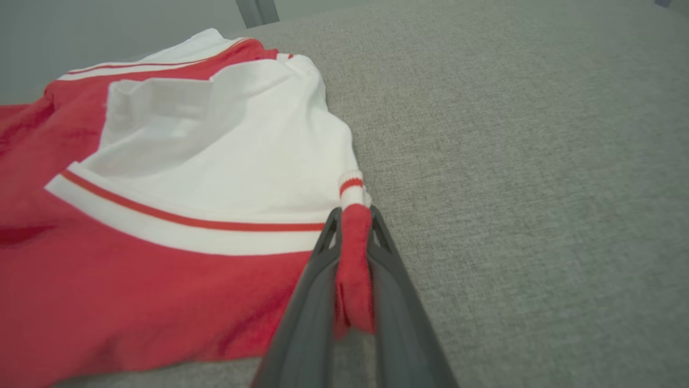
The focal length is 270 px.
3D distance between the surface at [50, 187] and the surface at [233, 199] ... 0.087 m.
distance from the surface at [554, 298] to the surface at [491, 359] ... 0.032 m.
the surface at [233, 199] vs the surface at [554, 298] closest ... The surface at [554, 298].
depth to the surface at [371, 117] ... 0.152 m.
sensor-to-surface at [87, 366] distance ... 0.086 m.
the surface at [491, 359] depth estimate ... 0.083 m.
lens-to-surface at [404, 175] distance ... 0.125 m.
